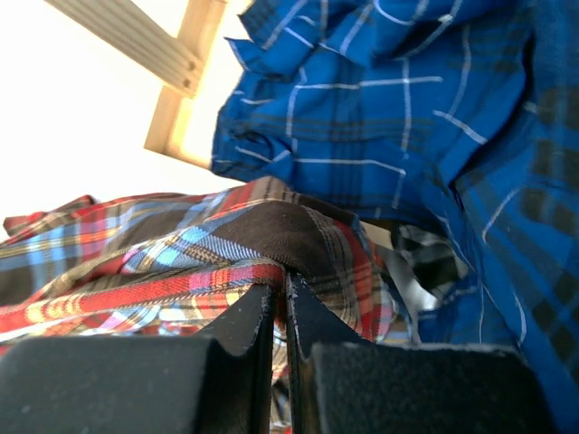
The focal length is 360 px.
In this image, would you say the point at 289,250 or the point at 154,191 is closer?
the point at 289,250

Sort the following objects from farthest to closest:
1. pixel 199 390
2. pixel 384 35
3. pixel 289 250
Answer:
pixel 384 35 → pixel 289 250 → pixel 199 390

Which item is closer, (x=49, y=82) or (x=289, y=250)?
(x=289, y=250)

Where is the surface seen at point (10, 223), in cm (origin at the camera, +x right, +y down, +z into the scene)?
(-39.4, 0.5, 49.5)

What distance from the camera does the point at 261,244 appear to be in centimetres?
13.7

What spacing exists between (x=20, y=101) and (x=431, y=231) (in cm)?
60.0

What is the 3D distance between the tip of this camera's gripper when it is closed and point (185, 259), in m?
0.041

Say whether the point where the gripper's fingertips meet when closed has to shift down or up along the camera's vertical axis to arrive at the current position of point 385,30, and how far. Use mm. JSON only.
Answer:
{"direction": "up", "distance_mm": 143}

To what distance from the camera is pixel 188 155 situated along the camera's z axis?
44.8 cm

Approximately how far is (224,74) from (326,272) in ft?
1.199

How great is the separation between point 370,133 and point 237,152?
158 millimetres

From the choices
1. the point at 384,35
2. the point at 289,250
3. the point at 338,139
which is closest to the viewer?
the point at 289,250

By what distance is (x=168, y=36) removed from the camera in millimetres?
370

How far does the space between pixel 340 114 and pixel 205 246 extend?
0.272 metres

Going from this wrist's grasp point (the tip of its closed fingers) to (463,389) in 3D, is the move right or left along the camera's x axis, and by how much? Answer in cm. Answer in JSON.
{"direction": "right", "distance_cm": 2.0}

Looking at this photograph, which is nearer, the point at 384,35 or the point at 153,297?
the point at 153,297

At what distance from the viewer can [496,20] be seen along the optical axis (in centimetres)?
22.1

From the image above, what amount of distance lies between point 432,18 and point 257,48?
9.13 inches

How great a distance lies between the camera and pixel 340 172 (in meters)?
0.394

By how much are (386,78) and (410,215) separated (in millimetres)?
132

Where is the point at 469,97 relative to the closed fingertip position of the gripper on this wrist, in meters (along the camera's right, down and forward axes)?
(0.137, -0.111, 0.110)

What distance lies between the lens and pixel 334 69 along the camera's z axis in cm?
35.8

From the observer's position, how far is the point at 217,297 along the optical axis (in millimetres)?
134

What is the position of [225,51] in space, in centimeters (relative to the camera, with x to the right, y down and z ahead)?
(-7.9, -20.8, 43.6)

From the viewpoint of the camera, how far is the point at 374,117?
0.358m

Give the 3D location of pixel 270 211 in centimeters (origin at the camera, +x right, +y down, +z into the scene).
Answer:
(-0.9, -0.4, 15.8)

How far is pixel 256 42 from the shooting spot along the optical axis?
0.397 metres
